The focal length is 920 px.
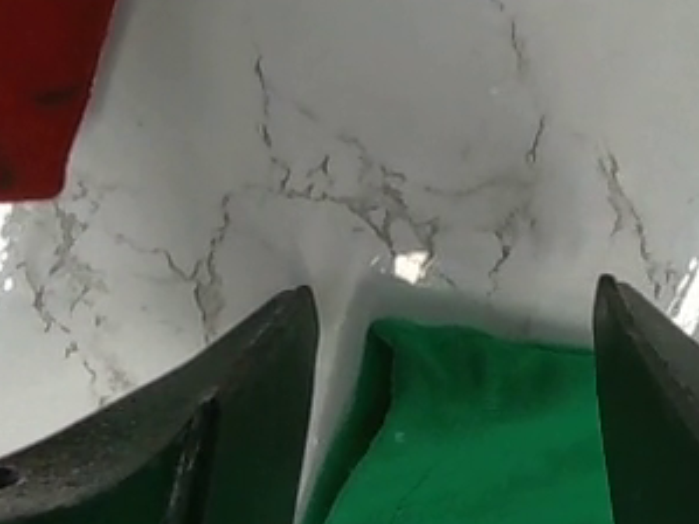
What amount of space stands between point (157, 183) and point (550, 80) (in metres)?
0.062

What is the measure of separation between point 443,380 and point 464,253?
2.3cm

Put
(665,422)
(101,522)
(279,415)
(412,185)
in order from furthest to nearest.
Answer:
(412,185)
(279,415)
(665,422)
(101,522)

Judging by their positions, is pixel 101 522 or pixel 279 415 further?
pixel 279 415

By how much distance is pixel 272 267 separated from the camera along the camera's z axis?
0.495 ft

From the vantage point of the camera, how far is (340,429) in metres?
0.166

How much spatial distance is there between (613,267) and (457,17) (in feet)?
0.179

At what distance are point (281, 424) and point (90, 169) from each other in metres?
0.048

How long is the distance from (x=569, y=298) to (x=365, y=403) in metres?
0.040

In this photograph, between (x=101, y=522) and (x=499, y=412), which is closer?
(x=101, y=522)

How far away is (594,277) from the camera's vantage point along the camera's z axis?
0.160 metres

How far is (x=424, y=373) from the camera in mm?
158

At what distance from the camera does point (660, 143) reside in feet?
0.487

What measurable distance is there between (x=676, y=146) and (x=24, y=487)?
0.114 meters

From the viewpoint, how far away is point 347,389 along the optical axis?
0.163 m

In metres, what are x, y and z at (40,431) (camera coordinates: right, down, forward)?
(-0.050, 0.028, 0.160)

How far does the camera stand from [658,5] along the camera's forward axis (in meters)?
0.137

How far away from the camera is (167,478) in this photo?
0.262 feet

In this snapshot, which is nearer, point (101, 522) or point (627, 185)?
point (101, 522)

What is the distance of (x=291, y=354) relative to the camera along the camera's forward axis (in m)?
0.128

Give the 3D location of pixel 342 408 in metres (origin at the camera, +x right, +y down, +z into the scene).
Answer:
(-0.001, 0.025, 0.165)

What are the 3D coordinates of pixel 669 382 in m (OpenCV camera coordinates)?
(0.035, 0.013, 0.098)

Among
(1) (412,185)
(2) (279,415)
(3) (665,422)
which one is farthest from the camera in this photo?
(1) (412,185)
